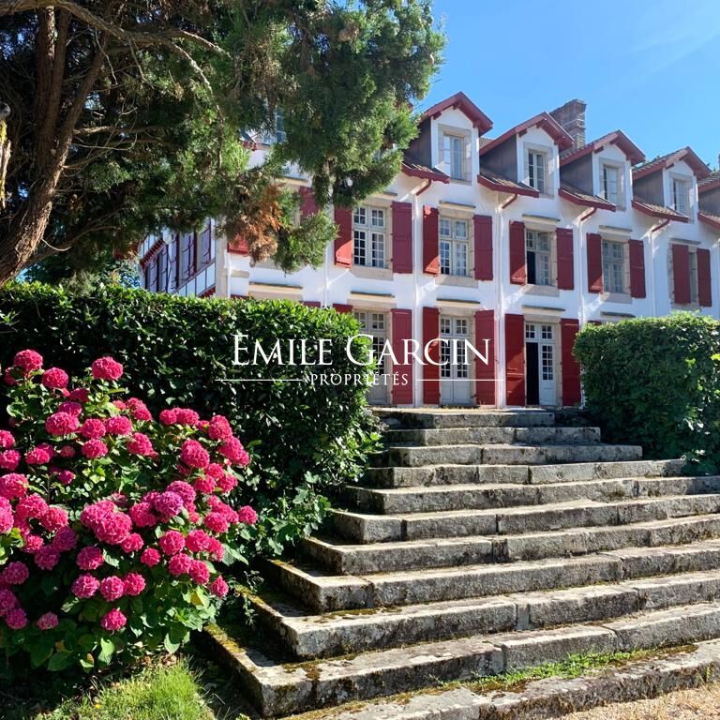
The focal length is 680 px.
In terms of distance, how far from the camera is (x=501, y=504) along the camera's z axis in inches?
219

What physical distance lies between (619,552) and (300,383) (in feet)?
9.12

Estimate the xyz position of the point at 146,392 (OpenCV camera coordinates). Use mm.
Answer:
(-1559, 236, 4957)

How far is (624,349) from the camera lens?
793 centimetres

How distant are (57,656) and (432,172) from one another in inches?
540

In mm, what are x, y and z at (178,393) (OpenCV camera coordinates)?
(-1354, 248, 5062)

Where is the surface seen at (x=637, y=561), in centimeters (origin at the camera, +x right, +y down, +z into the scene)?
(203, 148, 498)

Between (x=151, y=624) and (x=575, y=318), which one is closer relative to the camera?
(x=151, y=624)

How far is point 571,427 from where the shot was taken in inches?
295

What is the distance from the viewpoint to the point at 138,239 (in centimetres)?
719

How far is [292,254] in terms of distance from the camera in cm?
721

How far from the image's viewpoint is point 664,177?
19.5 m

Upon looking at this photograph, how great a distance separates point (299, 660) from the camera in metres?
3.66

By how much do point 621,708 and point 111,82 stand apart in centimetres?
627

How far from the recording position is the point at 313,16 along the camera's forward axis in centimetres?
474

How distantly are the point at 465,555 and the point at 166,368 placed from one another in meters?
2.54

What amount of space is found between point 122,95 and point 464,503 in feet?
15.6

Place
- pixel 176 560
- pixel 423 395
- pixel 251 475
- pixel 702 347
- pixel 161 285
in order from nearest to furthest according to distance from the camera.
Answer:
pixel 176 560 < pixel 251 475 < pixel 702 347 < pixel 423 395 < pixel 161 285

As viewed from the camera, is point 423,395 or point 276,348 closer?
point 276,348

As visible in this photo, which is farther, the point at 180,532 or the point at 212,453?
the point at 212,453

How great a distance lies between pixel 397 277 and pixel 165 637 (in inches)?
492

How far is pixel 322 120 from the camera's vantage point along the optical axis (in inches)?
188

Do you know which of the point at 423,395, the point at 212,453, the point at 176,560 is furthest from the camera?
the point at 423,395
